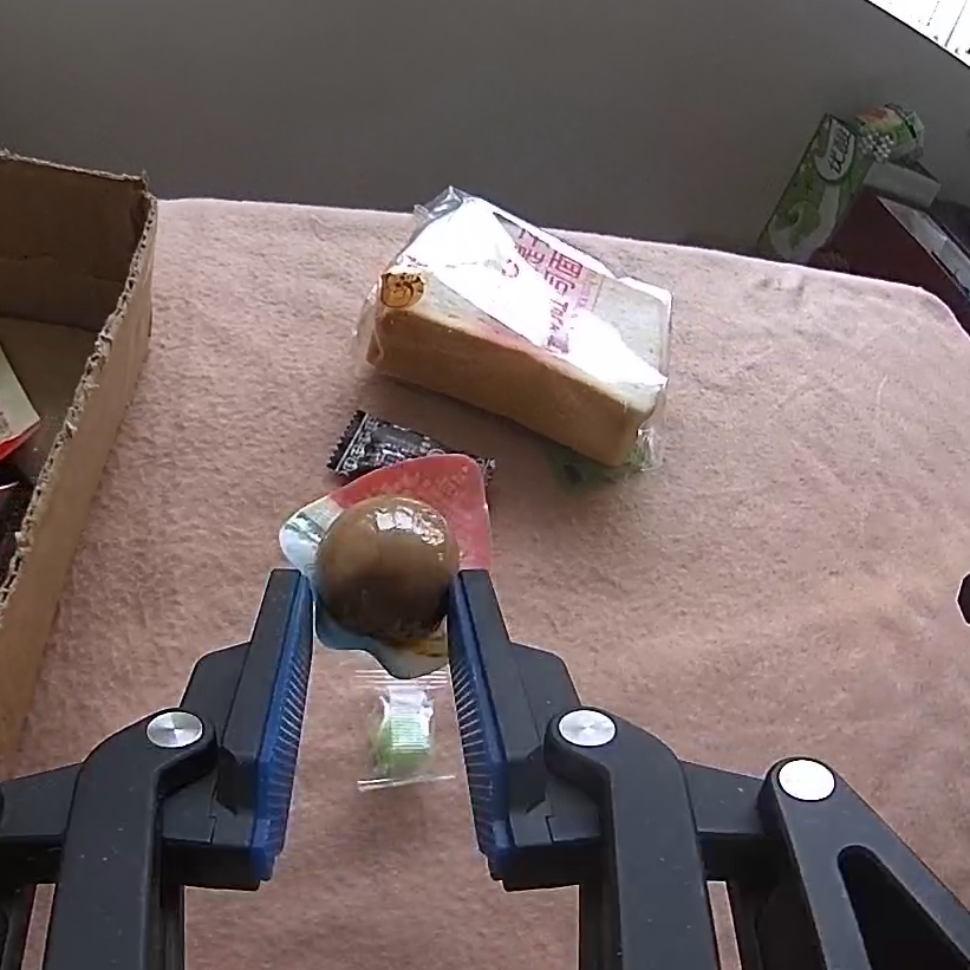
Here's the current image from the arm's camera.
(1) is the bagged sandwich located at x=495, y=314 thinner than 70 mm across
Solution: No
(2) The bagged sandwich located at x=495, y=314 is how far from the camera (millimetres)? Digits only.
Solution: 250
